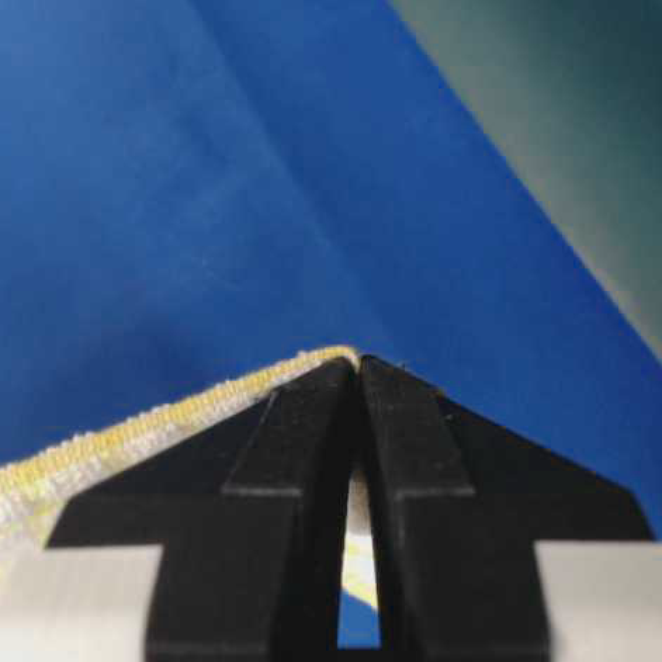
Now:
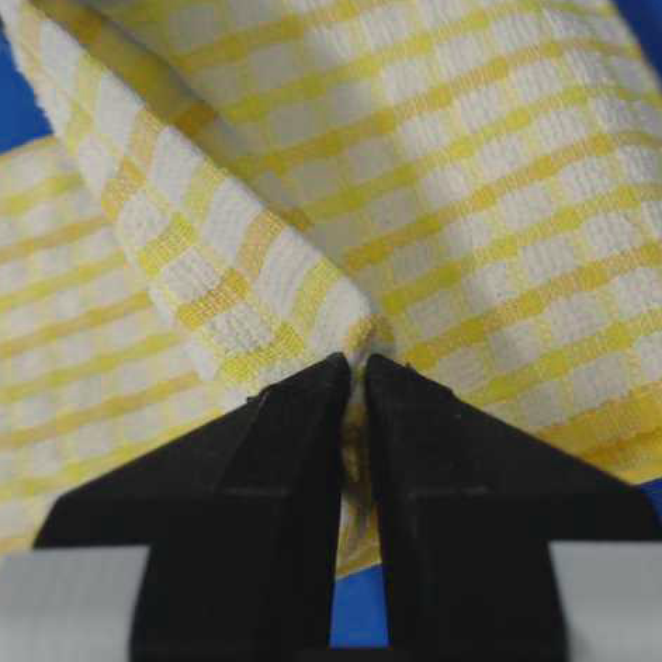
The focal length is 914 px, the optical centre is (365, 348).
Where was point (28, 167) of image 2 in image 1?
out of view
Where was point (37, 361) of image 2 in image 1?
out of view
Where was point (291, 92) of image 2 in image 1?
out of view
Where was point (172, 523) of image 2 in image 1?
on the gripper
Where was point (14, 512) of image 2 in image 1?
out of view
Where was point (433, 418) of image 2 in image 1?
on the gripper
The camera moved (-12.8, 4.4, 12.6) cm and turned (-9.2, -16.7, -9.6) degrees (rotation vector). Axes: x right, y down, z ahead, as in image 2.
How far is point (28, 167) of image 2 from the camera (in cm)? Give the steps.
Match in image 1: out of view, so can't triangulate
Depth by eye ≈ 26.1 cm
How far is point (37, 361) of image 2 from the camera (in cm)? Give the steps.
Match in image 1: out of view, so can't triangulate
Depth by eye ≈ 24.4 cm
